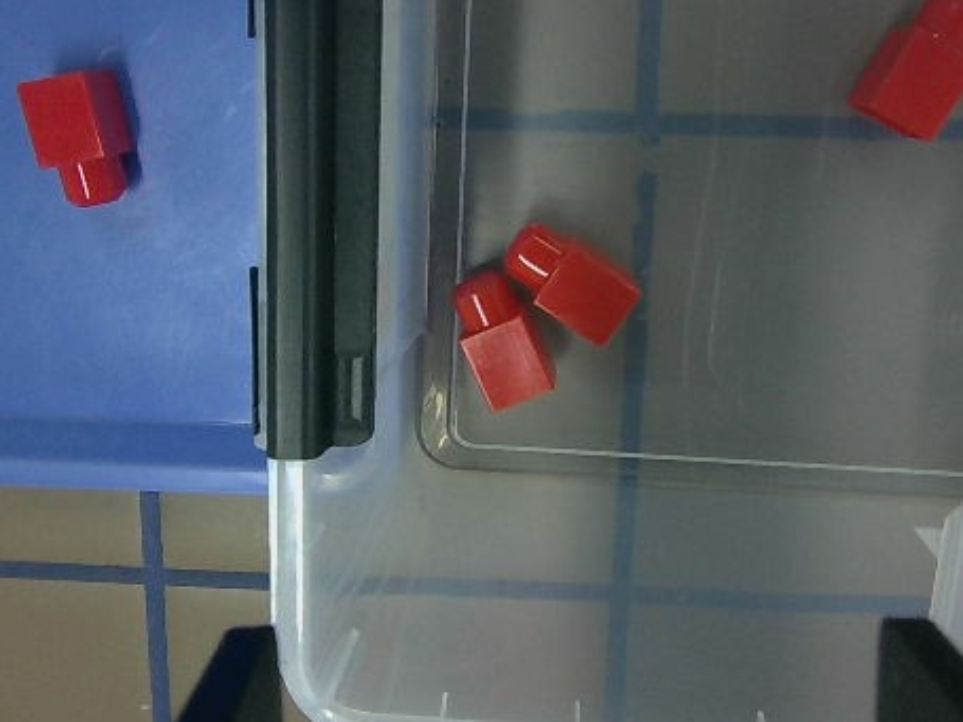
You're looking through the wrist camera. How would you move to aim straight at the red block near [75, 111]?
a: left: 7.6 inches and down: 4.1 inches
b: right: 7.6 inches and up: 4.1 inches
c: left: 7.6 inches and up: 4.1 inches
d: right: 7.6 inches and down: 4.1 inches
c
tcp to the red block near [75, 111] along the approach axis, how far
a: 10.6 inches
b: 3.0 inches
c: 4.5 inches
d: 6.9 inches
a
